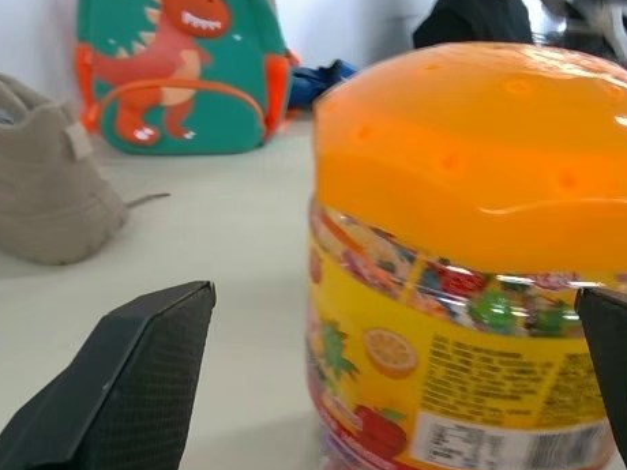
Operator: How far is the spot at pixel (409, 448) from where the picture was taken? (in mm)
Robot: 161
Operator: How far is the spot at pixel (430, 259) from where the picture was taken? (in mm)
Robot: 132
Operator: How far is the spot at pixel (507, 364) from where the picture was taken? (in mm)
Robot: 133
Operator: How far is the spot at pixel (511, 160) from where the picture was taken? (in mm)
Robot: 121
